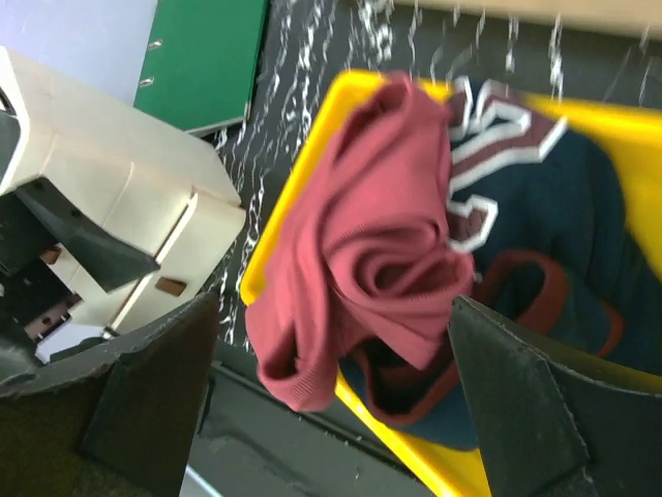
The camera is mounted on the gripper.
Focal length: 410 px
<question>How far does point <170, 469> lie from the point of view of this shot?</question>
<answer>about 4.3 in</answer>
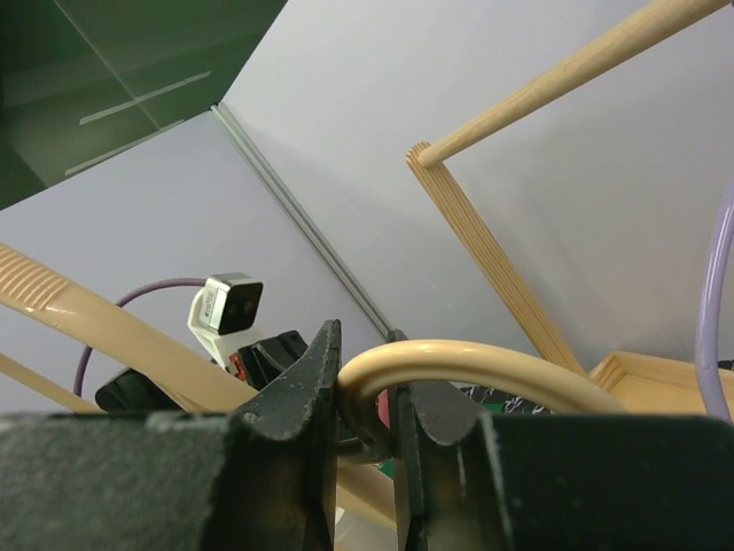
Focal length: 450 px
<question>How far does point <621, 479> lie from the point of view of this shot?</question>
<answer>about 1.2 in</answer>
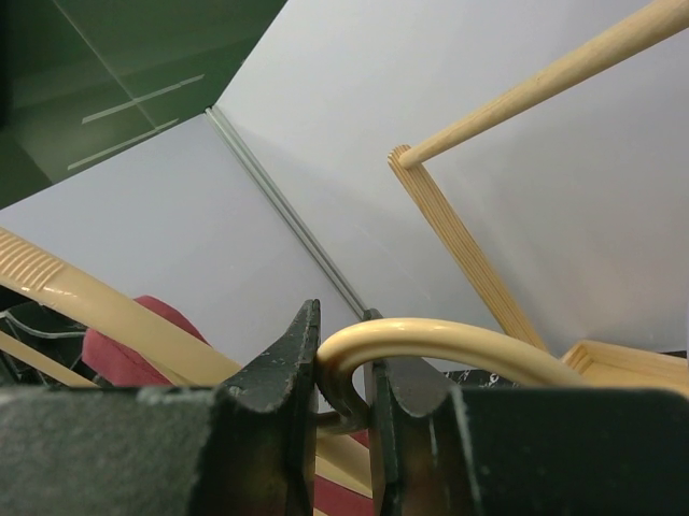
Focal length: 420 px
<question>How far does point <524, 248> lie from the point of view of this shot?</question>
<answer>about 31.7 in</answer>
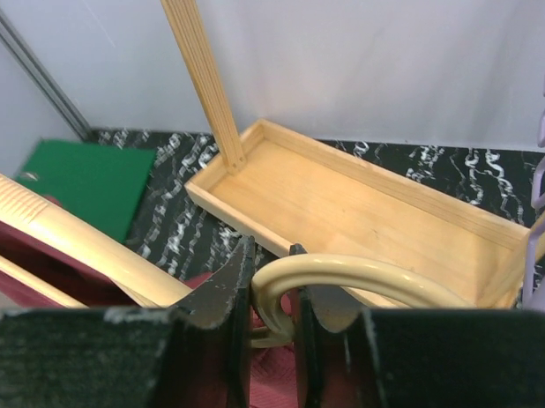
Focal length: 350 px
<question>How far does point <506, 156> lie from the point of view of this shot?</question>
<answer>about 26.4 in</answer>
